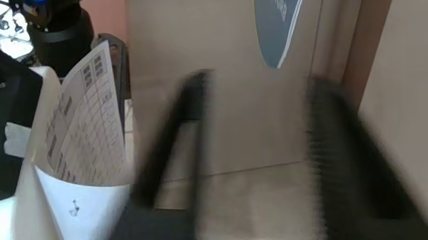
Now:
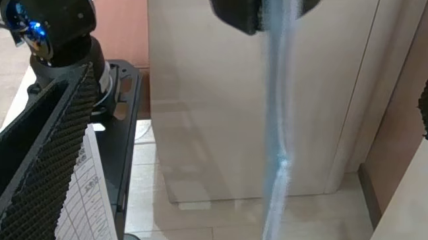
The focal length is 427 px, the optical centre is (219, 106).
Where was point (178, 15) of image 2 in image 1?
out of view
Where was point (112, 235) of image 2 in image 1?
[123, 151]
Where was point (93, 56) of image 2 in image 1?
[83, 25]
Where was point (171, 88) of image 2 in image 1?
[149, 65]
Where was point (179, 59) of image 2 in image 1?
[155, 35]
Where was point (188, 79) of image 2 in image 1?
[164, 54]
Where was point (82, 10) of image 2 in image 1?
out of view
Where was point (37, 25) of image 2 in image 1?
out of view
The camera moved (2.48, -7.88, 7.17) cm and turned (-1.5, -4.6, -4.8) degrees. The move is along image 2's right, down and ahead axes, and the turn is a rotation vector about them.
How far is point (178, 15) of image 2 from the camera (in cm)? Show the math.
Same point in image 1: out of view, so can't triangulate
Depth ≈ 64.7 cm
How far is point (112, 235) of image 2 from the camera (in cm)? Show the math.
Same point in image 1: (123, 151)
Lens distortion: small
Corrected for the turn = (123, 151) rotated by (1.5, 4.6, 4.8) degrees = (156, 133)
Shift in y = 133 − 235 = -102 px
Pixels from centre = 133 − 106 = 27 px
Depth = (focal length × move down − pixels from centre × move ahead) ÷ shift = (427 × (-7.88) − 27 × 7.17) ÷ (-102) = (-3364.76 − 193.59) ÷ (-102) = -3558.35 ÷ (-102) = 34.9 cm
